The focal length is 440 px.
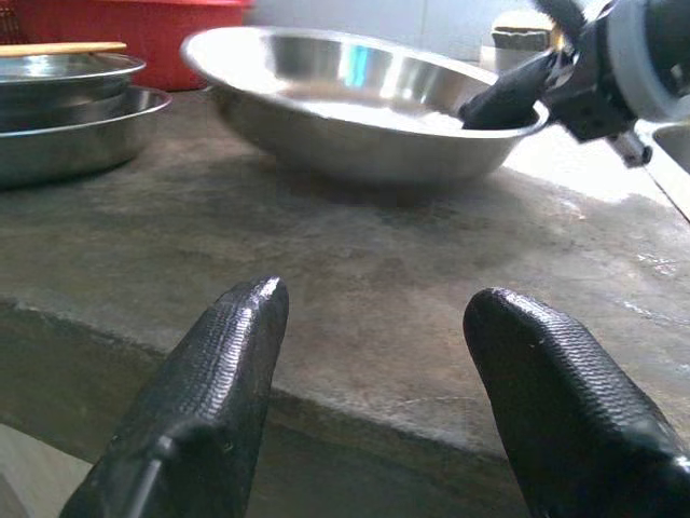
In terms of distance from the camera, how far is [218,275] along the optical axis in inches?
5.96

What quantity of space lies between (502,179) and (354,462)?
19.7 centimetres

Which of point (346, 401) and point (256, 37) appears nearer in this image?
point (346, 401)

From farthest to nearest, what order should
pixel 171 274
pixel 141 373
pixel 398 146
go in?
pixel 398 146 > pixel 171 274 > pixel 141 373

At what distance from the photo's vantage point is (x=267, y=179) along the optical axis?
0.786 feet

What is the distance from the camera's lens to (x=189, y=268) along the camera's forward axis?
155mm

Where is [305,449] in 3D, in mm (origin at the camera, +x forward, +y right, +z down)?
(114, -11, 50)

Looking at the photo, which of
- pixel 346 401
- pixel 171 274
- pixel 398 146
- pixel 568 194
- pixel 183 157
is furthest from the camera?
pixel 183 157

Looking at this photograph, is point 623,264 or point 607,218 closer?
point 623,264

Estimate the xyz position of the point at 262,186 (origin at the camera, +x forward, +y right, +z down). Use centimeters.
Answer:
(23.1, -4.5, -3.8)

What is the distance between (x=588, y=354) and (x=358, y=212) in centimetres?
14.5

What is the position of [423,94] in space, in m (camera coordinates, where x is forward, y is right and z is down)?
(0.291, 0.051, -0.109)

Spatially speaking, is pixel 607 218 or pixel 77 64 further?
pixel 77 64

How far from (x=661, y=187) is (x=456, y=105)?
0.131m

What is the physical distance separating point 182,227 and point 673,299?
0.187 metres

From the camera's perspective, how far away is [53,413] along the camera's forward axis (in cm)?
15.9

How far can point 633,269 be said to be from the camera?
0.552ft

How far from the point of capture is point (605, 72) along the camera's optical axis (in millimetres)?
185

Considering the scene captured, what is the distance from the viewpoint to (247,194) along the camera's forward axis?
0.718ft

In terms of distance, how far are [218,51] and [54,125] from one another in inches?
3.71

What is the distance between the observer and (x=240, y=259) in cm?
16.2

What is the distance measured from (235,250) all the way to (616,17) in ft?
0.575

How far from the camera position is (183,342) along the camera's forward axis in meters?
0.071
